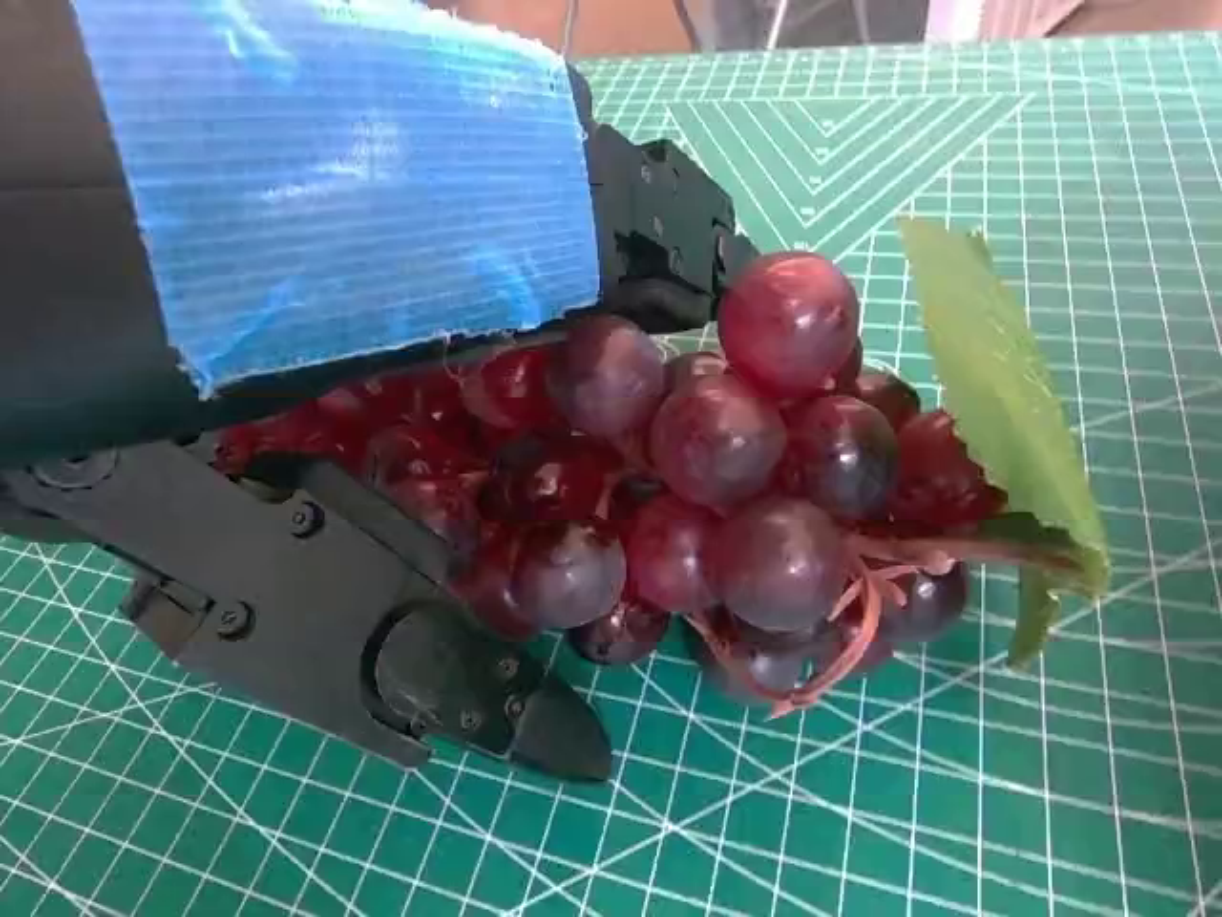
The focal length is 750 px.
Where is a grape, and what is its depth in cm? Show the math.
Pixel: (736, 497)
Opposite edges: (664, 402), (768, 485)
Size in pixels = √((768 − 664)² + (485 − 402)²) = 133 px
True size ≈ 1.9 cm
Depth = focal length × true size ÷ size in pixels = 750 × 1.9 ÷ 133 = 10.7 cm
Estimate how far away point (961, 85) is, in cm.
25.0
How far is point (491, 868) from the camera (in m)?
0.120
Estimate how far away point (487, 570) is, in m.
0.112
